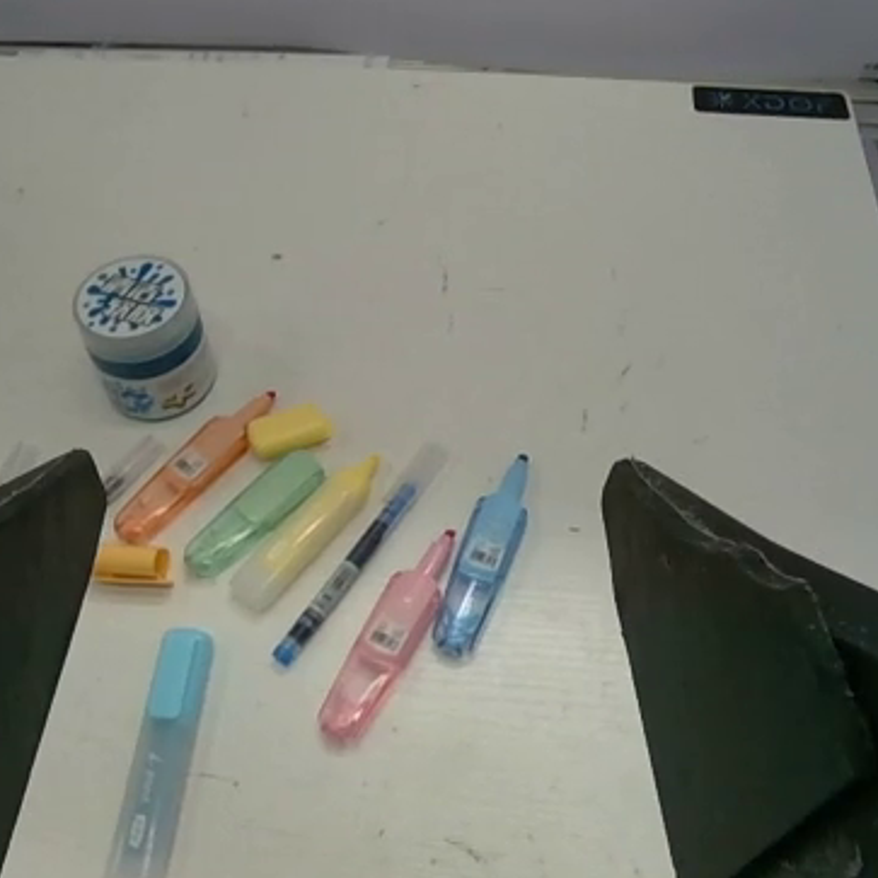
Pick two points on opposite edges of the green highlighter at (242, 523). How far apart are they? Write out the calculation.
True size ≈ 8.5 cm
Edge pixels: (190, 572), (313, 459)
Size in the image = √((313 - 190)² + (572 - 459)²) = 167 px
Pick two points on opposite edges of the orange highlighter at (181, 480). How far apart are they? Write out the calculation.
True size ≈ 11.4 cm
Edge pixels: (123, 539), (270, 392)
Size in the image = √((270 - 123)² + (539 - 392)²) = 208 px
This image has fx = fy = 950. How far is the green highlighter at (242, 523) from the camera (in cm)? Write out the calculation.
Depth = focal length × true size / size in the image = 950 × 8.5 / 167 = 48.4 cm
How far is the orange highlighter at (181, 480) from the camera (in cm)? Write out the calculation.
Depth = focal length × true size / size in the image = 950 × 11.4 / 208 = 52.1 cm
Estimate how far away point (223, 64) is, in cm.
76.7
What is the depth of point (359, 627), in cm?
45.6
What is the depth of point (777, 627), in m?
0.09
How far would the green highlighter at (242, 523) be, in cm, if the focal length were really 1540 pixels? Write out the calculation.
Depth = focal length × true size / size in the image = 1540 × 8.5 / 167 = 78.4 cm
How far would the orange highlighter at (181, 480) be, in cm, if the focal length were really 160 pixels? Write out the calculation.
Depth = focal length × true size / size in the image = 160 × 11.4 / 208 = 8.8 cm
